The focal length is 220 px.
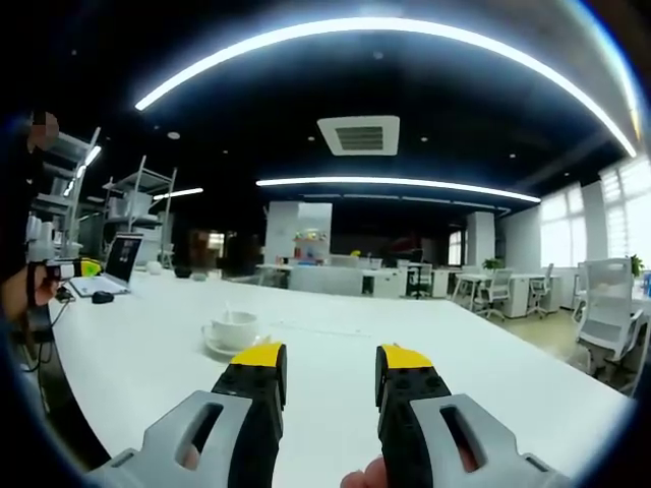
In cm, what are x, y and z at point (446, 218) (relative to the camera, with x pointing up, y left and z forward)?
(76.7, -321.1, 533.5)

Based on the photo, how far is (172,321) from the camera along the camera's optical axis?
17.66 inches

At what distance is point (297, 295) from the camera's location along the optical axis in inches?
43.24

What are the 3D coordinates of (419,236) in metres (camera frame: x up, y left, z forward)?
(0.246, -2.360, 5.355)

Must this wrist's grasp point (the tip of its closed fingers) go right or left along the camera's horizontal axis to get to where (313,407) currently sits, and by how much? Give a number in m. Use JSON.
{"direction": "left", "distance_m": 0.034}

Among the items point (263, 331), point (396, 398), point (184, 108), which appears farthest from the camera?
point (184, 108)

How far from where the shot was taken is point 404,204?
213.58 inches

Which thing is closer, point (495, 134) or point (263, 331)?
point (263, 331)

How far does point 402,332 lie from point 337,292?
2.419 ft

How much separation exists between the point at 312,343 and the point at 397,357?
1.437 feet

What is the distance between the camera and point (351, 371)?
35.0cm

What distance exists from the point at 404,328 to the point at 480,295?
369.0cm

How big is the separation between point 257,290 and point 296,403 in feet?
3.120

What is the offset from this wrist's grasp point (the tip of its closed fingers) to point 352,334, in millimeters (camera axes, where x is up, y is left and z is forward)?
(-190, -49, 425)

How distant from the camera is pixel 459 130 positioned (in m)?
2.110

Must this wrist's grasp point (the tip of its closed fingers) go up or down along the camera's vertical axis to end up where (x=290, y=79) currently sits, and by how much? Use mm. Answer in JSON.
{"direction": "up", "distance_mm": 1733}

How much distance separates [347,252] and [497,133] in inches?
165.66

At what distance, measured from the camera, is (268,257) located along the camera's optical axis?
543.6 centimetres

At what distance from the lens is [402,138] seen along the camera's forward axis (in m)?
2.588

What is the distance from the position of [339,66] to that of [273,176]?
10.011 ft

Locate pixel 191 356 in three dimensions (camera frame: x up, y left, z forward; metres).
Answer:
(-0.215, 0.268, 0.312)

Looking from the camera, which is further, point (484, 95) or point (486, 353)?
point (484, 95)

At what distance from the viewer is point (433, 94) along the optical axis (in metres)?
1.621

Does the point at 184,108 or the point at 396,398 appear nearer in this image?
the point at 396,398

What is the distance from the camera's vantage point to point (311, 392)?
0.900ft

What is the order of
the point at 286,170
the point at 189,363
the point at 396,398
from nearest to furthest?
the point at 396,398 → the point at 189,363 → the point at 286,170

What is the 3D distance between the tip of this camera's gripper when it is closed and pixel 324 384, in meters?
0.246
